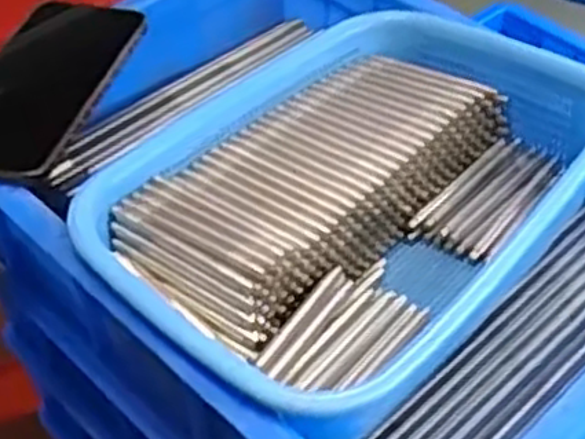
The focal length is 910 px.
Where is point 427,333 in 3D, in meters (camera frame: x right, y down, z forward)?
(0.070, 0.060, 0.475)

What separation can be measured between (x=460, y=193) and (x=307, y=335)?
0.471 feet

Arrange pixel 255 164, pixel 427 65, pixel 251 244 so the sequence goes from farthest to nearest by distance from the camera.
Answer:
pixel 427 65, pixel 255 164, pixel 251 244

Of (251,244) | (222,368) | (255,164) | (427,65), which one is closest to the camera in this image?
(222,368)

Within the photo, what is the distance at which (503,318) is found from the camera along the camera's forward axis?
1.616ft

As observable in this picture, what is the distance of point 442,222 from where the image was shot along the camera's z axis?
53.4cm

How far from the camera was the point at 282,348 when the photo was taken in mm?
449

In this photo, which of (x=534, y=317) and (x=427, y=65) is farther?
(x=427, y=65)

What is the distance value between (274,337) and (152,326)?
67 millimetres

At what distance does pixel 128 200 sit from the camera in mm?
482

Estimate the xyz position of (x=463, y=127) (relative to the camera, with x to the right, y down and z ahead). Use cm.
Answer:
(10.5, -5.7, 55.5)

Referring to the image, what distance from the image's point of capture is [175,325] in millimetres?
410

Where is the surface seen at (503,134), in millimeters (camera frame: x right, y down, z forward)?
(134, -54, 575)

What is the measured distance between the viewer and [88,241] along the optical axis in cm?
45.6

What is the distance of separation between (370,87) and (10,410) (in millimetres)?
491

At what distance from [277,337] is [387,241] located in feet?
0.361

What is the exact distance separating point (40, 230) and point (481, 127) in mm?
269

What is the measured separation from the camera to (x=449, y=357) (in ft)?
1.548

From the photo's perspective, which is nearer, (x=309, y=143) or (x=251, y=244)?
(x=251, y=244)

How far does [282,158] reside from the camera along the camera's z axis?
52.8cm

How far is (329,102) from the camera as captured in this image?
1.863ft

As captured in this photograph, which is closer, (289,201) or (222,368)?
(222,368)

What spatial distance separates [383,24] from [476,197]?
0.135m
